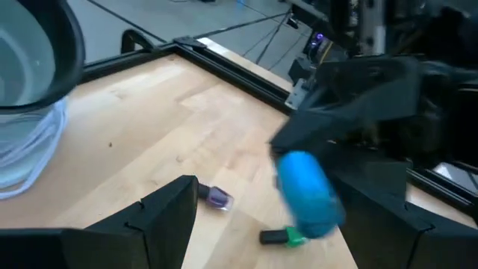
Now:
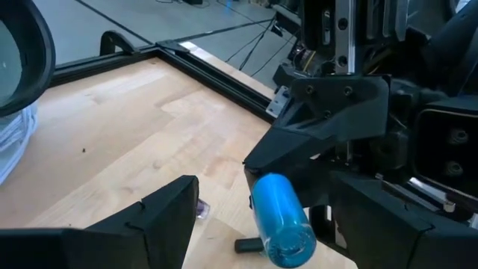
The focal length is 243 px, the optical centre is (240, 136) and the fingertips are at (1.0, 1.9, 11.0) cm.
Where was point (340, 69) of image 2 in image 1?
[367, 51]
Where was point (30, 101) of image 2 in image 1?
[63, 94]
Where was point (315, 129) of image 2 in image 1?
[340, 110]
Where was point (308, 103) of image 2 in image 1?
[333, 86]
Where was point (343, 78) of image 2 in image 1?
[371, 58]
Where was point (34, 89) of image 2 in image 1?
[67, 82]
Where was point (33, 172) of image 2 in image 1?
[66, 166]
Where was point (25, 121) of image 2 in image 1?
[57, 116]
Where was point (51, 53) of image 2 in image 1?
[81, 47]
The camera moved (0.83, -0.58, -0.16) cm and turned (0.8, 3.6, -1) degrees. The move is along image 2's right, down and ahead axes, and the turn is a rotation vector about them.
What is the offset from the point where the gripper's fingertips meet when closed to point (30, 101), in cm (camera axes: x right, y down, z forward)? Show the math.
In image 1: (63, 94)
Lens distortion: small
Without the rotation = (63, 94) rotated by (-0.8, -3.6, 1) degrees = (40, 92)
Shift in x = 40 - 30 = 10 px
Pixels from centre = 40 - 240 = -200 px
Depth = (focal length * move right - pixels from centre * move ahead) / shift = (243 * 0.83 - (-200) * (-0.16)) / 10 = (201.69 - 32) / 10 = 169.69 / 10 = 17.0 cm
Right of the camera: about -14.9 cm
Down from the camera: about -2.5 cm
Offset = (right, down, depth) - fingertips = (-14.9, -2.5, 17.0) - (1.0, 1.9, 11.0) = (-15.9, -4.4, 6.0) cm
Is that point where the fingertips would close? no
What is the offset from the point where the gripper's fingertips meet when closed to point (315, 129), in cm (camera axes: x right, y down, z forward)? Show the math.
In image 1: (340, 110)
Lens distortion: small
Without the rotation = (340, 110) rotated by (-0.8, -3.6, 1) degrees = (323, 116)
Shift in y = 116 - 129 = -13 px
Pixels from centre = 116 - 136 = -20 px
Depth = (focal length * move down - pixels from centre * move ahead) / shift = (243 * (-0.58) - (-20) * (-0.16)) / (-13) = (-140.94 - 3.2) / (-13) = -144.14 / (-13) = 11.1 cm
Right of the camera = (x - centre x) * depth / focal length = (315 - 240) * 11.1 / 243 = 3.4 cm
Down from the camera = (y - centre y) * depth / focal length = (129 - 136) * 11.1 / 243 = -0.3 cm
Offset = (right, down, depth) - fingertips = (3.4, -0.3, 11.1) - (1.0, 1.9, 11.0) = (2.4, -2.2, 0.1) cm
Is that point where the fingertips would close? no
